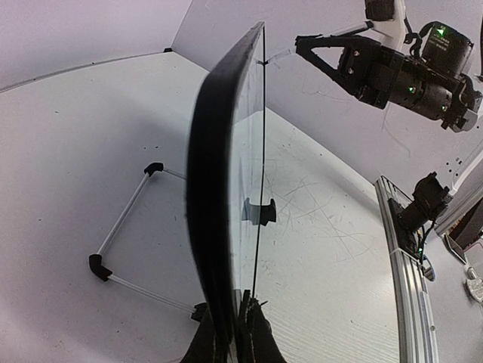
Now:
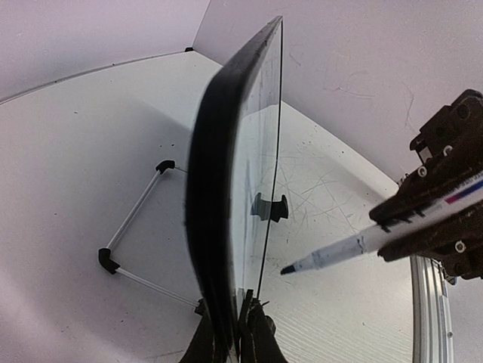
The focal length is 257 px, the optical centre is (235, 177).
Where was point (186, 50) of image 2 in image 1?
[164, 50]
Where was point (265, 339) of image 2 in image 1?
on the gripper
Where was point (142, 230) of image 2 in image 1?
[131, 235]
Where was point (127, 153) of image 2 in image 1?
[112, 155]
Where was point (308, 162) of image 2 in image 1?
[288, 165]
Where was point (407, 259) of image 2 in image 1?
[387, 257]
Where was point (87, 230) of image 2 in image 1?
[75, 236]
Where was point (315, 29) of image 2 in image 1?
[296, 33]
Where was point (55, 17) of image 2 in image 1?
[38, 10]
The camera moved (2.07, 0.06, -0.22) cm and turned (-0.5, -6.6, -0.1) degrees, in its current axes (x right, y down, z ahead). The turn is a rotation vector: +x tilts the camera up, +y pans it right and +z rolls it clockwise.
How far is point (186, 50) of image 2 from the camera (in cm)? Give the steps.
Same point in image 1: (164, 50)
Lens distortion: too large to triangulate
Depth ~ 72.6 cm
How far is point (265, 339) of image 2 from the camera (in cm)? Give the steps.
Same point in image 1: it moves with the camera, so can't triangulate
Depth ~ 6.4 cm
